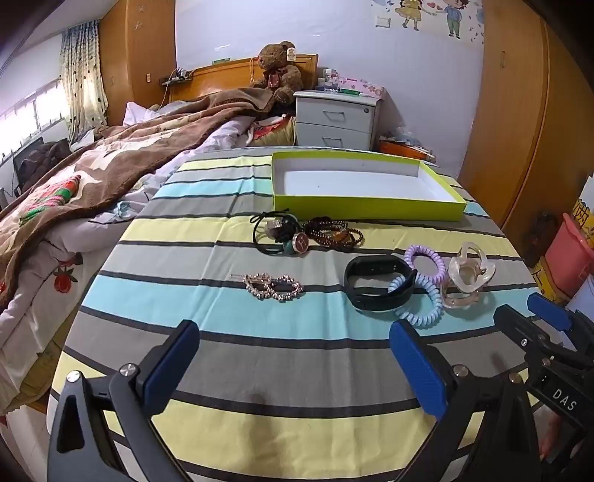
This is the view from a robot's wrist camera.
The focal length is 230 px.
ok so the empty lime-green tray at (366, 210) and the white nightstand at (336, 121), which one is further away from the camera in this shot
The white nightstand
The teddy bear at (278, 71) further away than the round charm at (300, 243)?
Yes
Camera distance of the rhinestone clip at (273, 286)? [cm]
About 19.4 cm
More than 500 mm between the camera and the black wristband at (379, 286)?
No
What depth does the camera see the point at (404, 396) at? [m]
About 0.123 m
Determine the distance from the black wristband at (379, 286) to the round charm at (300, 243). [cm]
About 8.4 cm
